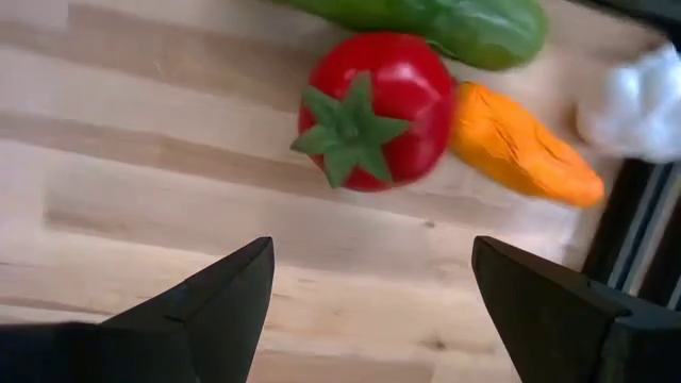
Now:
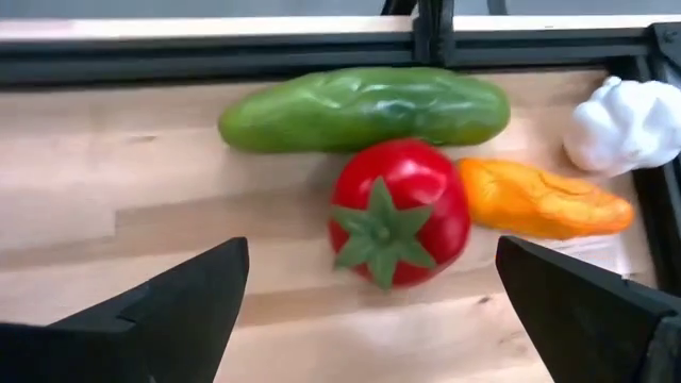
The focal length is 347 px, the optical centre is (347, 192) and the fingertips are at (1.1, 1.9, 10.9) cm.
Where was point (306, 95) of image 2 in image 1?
out of view
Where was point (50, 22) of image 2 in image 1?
out of view
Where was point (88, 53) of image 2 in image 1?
out of view
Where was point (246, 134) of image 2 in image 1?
out of view
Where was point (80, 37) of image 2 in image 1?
out of view
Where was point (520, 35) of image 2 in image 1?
out of view
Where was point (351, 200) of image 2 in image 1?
[329, 85]
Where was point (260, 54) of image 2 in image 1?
out of view
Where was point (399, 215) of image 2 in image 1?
[373, 118]
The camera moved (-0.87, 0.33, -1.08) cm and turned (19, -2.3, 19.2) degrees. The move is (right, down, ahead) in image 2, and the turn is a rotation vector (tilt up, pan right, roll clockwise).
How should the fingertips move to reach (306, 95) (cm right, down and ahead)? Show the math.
Match in image 1: out of view, so can't triangulate
Estimated depth: about 17.3 cm
Right of the camera = (x - centre x) * depth / focal length = (306 - 347) * 17.3 / 347 = -2.0 cm
Down from the camera = (y - centre y) * depth / focal length = (95 - 192) * 17.3 / 347 = -4.8 cm
From the fingertips = (right, down, depth) - fingertips = (-2.0, -4.8, 17.3) - (1.1, 1.9, 10.9) = (-3.1, -6.7, 6.4) cm
Is that point where the fingertips would close? no
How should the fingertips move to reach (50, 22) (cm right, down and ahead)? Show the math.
Match in image 1: out of view, so can't triangulate
Estimated depth: about 19.0 cm
Right of the camera: about -16.5 cm
Down from the camera: about -9.4 cm
From the fingertips = (right, down, depth) - fingertips = (-16.5, -9.4, 19.0) - (1.1, 1.9, 10.9) = (-17.6, -11.3, 8.1) cm
Is that point where the fingertips would close? no
